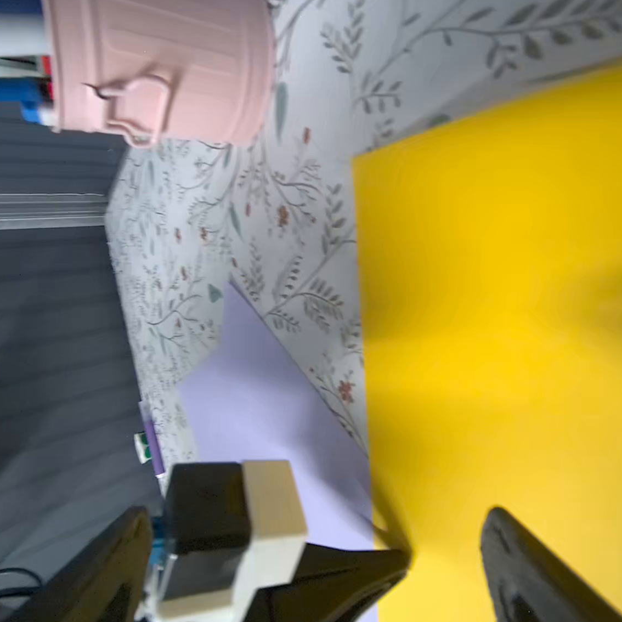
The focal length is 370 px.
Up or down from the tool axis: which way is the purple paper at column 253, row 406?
Down
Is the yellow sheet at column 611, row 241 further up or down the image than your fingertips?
Up
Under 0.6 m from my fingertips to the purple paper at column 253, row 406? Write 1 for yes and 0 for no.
1
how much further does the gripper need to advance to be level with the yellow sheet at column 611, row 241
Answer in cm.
Approximately 4.7 cm
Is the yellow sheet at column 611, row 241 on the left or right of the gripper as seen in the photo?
Right
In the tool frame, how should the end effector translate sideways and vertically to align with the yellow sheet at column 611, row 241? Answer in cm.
Right by 8.7 cm, then up by 5.7 cm
